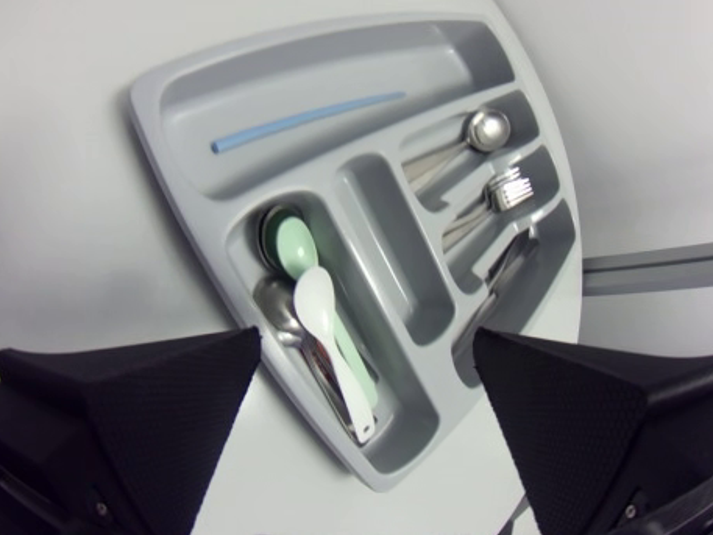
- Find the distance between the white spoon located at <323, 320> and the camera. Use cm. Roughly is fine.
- 20 centimeters.
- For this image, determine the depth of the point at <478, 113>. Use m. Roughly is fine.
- 0.32 meters.
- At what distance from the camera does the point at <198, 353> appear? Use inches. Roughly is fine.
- 3 inches.
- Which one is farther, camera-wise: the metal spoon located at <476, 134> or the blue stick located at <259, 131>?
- The metal spoon.
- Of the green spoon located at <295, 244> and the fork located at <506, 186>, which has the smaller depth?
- The green spoon.
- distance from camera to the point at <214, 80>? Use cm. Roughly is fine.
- 17 centimeters.
